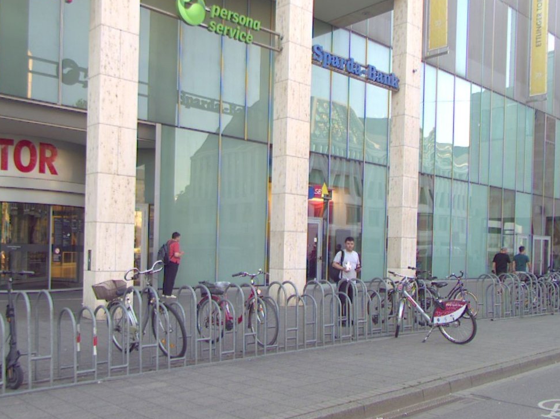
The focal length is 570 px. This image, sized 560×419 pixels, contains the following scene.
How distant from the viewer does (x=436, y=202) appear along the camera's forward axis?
2533cm

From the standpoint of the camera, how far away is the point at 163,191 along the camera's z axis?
611 inches

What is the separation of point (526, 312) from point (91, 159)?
10239 mm

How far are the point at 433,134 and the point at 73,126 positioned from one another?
16.2m

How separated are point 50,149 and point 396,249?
10580 mm

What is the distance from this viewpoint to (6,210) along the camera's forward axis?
1723 centimetres

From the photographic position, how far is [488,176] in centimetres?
2861

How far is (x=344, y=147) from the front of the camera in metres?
21.1

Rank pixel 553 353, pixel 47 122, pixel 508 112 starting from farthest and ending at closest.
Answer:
1. pixel 508 112
2. pixel 47 122
3. pixel 553 353

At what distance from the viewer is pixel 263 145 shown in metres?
18.3

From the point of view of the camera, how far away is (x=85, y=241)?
10803 millimetres

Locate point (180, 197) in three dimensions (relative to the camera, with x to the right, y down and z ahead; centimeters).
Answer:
(-282, -32, 1594)

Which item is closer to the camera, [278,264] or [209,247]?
[278,264]

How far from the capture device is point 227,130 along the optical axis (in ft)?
56.5

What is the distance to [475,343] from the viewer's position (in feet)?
29.2

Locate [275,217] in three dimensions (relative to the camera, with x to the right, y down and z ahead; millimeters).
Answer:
(-124, 196, 14399)

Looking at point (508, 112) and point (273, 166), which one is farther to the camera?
point (508, 112)

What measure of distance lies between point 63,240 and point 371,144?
1200 cm

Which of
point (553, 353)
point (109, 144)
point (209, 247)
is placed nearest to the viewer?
point (553, 353)

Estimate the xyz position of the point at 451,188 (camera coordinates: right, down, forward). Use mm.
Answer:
(7515, -841, 26280)

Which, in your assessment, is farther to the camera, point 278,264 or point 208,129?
point 208,129

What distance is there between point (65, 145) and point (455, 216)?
17.6 metres

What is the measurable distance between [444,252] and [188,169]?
14.1 meters
